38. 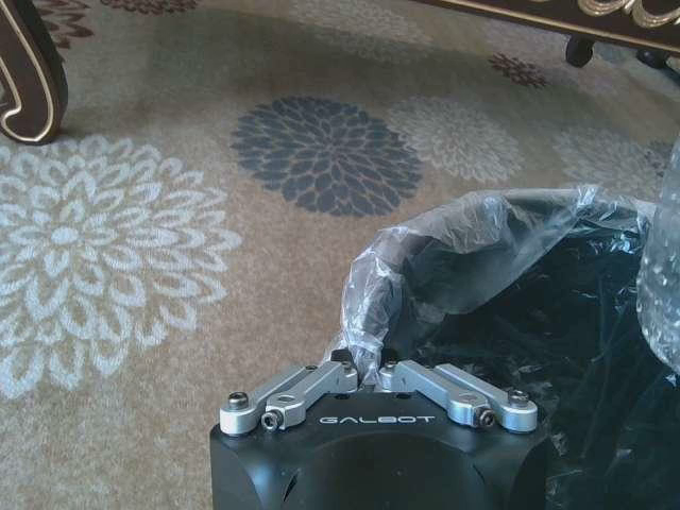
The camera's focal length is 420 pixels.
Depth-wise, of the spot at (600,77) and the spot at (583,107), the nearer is the spot at (583,107).
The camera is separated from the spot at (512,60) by 137.4 centimeters.
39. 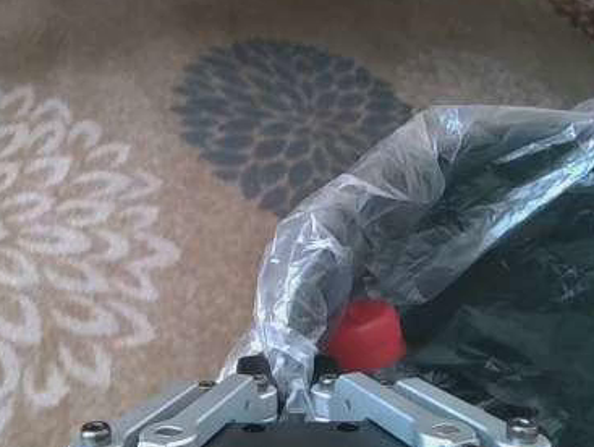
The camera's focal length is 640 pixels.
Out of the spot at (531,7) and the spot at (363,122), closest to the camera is the spot at (363,122).
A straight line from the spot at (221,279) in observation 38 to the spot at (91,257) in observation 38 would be 16.9 centimeters long.
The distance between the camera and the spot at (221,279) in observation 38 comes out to 57.6 centimeters.
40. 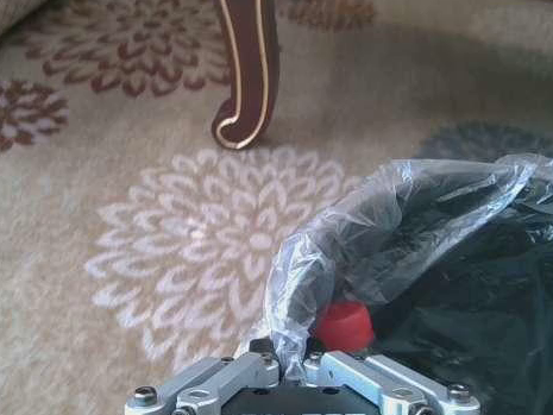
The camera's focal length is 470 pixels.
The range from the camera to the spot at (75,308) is 53.5 centimeters.
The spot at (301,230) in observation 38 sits 66.4 centimeters from the camera.
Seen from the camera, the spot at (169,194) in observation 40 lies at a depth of 69.4 centimeters.
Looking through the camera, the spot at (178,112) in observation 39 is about 78.2 centimeters away.
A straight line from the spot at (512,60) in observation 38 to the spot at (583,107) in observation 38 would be 27.7 centimeters long.
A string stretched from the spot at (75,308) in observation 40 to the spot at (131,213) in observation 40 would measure 16.6 centimeters.
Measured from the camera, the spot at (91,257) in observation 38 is 54.8 centimeters away.
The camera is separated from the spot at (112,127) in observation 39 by 73.0 centimeters.
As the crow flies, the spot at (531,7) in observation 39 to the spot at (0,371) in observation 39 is 123.6 centimeters.
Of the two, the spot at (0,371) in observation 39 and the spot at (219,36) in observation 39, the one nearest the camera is the spot at (0,371) in observation 39.
